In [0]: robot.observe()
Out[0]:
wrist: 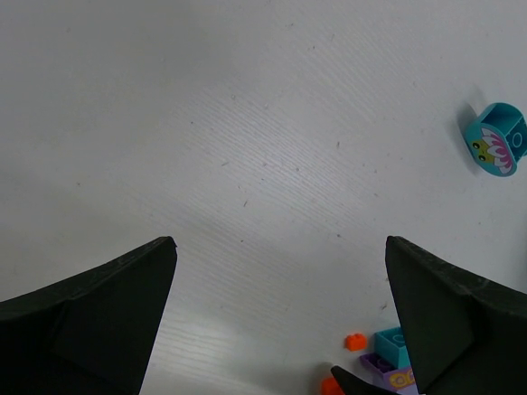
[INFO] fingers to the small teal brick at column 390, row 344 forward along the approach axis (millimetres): 16
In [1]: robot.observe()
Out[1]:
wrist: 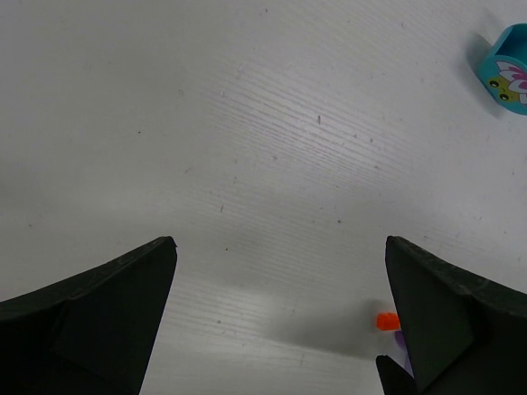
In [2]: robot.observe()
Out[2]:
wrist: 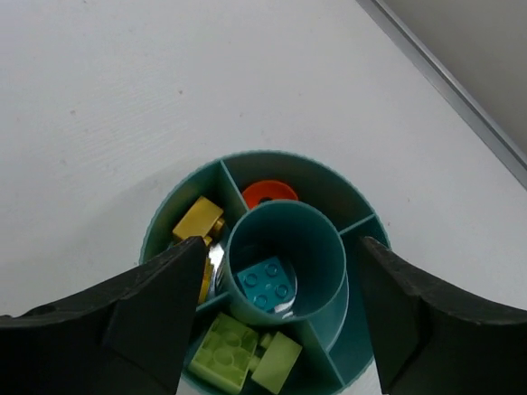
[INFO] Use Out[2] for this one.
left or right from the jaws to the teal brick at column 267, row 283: left
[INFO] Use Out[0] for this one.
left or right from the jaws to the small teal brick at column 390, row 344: right
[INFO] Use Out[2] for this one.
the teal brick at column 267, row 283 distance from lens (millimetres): 240
